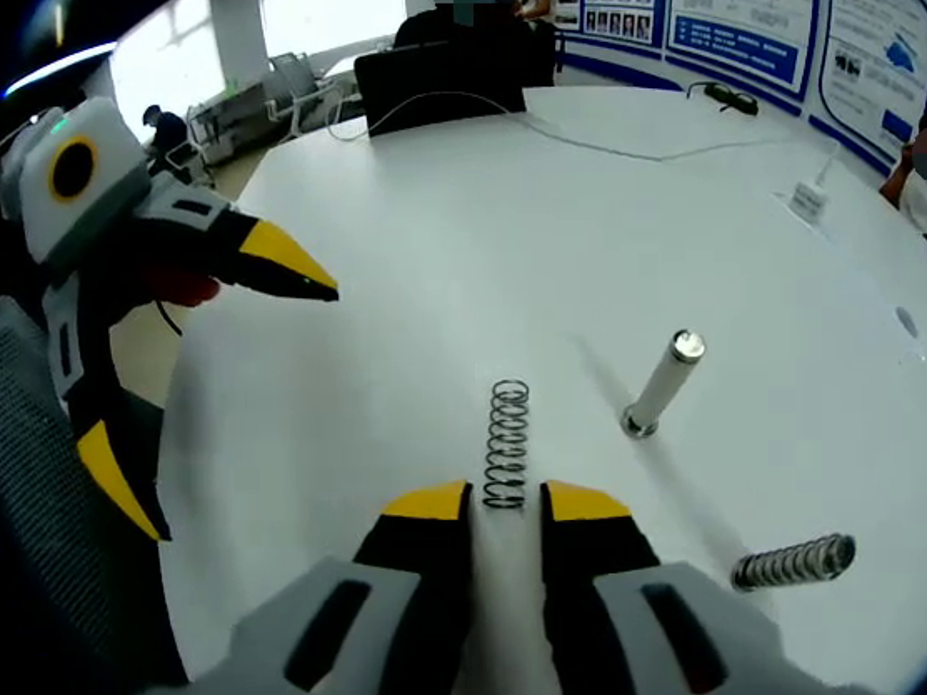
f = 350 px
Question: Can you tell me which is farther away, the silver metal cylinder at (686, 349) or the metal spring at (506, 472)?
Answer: The metal spring is the more distant one.

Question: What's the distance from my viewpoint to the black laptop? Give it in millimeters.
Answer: The black laptop sits about 386mm away.

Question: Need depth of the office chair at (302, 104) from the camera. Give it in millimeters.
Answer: Looks like 1426mm.

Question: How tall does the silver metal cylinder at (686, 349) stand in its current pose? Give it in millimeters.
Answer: I'd say 57mm.

